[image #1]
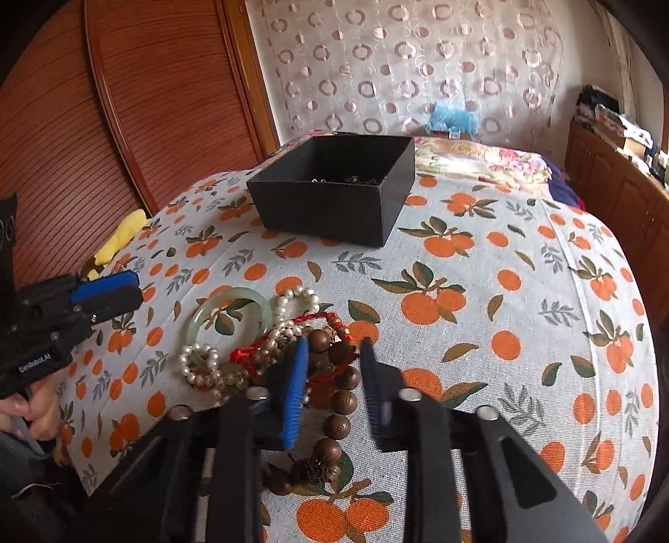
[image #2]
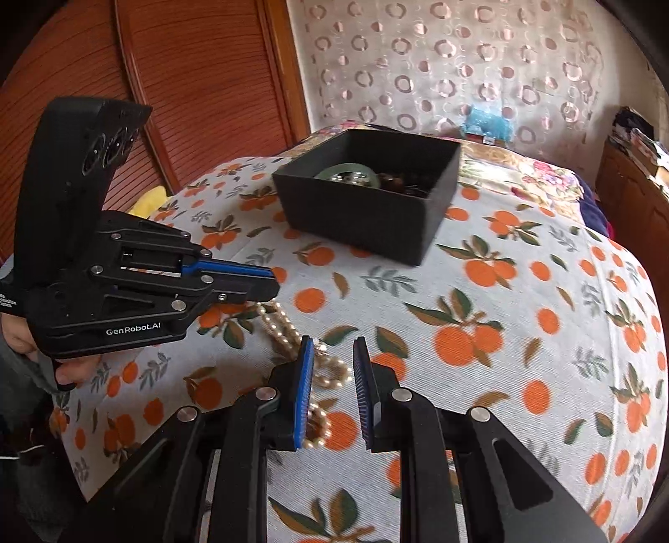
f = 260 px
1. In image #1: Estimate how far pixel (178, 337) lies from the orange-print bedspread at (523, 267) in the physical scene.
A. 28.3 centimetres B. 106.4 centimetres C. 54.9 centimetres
A.
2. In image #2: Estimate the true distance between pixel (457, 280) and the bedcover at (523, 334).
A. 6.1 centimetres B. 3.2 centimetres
A.
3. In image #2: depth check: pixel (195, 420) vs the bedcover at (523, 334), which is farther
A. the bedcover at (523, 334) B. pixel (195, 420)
A.
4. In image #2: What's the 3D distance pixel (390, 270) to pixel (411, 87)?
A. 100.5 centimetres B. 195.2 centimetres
B.
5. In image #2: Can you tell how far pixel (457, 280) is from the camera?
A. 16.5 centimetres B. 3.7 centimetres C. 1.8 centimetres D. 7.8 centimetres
A.
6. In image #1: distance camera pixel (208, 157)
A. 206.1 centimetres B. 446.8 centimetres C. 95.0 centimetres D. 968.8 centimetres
C.
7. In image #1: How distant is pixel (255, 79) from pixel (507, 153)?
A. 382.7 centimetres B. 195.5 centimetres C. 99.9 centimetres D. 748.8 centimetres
B.
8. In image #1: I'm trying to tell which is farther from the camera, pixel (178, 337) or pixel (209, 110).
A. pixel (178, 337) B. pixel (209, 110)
B.
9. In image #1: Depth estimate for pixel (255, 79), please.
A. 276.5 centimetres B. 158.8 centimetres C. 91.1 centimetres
B.
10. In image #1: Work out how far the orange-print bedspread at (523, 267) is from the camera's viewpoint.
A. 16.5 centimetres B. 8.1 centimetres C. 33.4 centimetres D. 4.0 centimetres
A.
